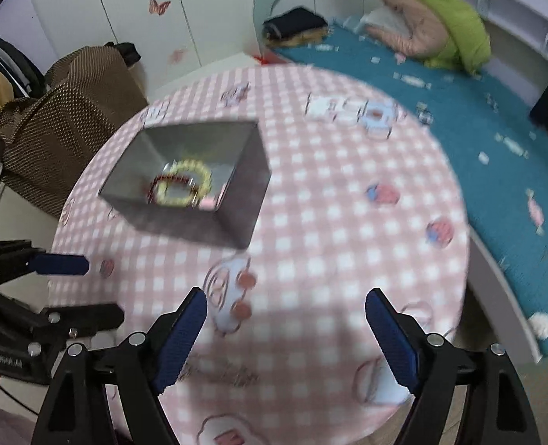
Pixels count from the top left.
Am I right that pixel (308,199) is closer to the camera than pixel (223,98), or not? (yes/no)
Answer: yes
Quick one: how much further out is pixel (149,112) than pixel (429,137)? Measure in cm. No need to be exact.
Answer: approx. 14 centimetres
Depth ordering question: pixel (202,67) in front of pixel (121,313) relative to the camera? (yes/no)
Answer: no
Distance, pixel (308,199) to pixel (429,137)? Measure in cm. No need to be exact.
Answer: approx. 18 centimetres
